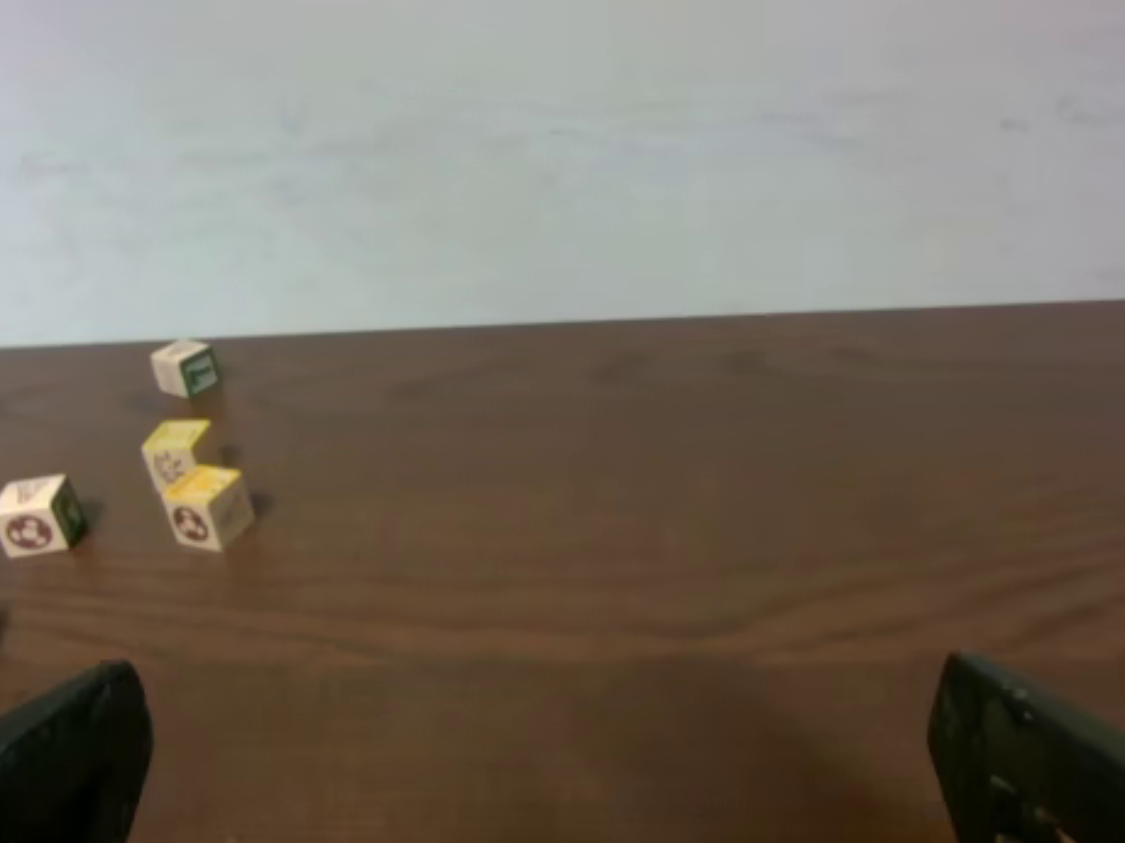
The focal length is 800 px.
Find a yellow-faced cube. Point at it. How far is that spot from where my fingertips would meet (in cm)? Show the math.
Where the fingertips would meet: pixel (522, 727), depth ~ 9.5 cm
Yellow-faced cube: pixel (206, 497), depth ~ 39.1 cm
Forward = object depth - fingertip depth = 39.1 - 9.5 = 29.6 cm
Right of the fingertips ~ -15.6 cm
Down from the fingertips ~ -0.5 cm
Straight-line distance = sqrt(forward**2 + right**2 + down**2) = sqrt(29.6**2 + (-15.6)**2 + (-0.5)**2) = 33.5 cm
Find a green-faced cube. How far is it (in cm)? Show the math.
Pixel: (184, 367)
Edge pixels: (157, 381), (212, 354)
Span in the image = sqrt((212 - 157)**2 + (381 - 354)**2) = 61 px
Real span ~ 4.1 cm
Distance from the camera = focal length * real span / span in the image = 800 * 4.1 / 61 = 53.8 cm
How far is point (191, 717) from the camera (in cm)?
31.1
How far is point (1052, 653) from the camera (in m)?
0.310
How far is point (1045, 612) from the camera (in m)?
0.329
